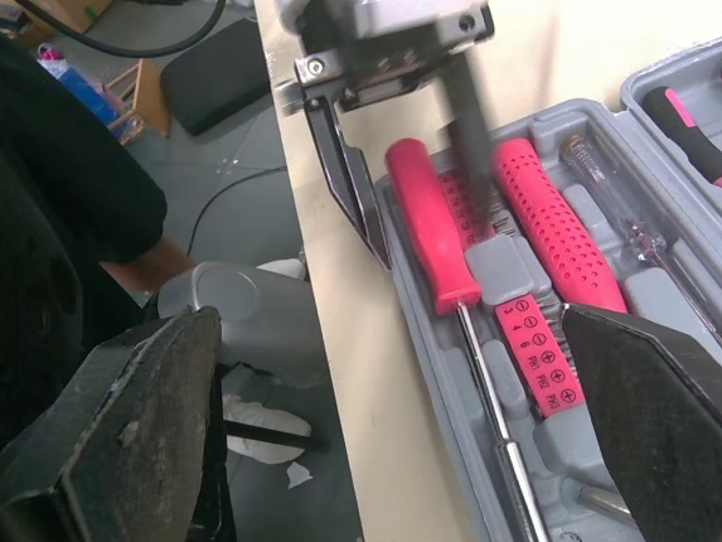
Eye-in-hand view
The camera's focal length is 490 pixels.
The estimated depth of the point at (618, 67) from the camera is 0.26 meters.
The z-distance from the camera to the point at (487, 159) is 0.20 meters.
The point at (425, 62) appears at a camera distance of 0.19 meters.
The point at (643, 407) has a depth from the camera of 0.07 meters.
The distance from the camera to the point at (594, 530) is 0.15 meters.
From the point at (374, 361) to the point at (594, 530) it is 0.10 meters.
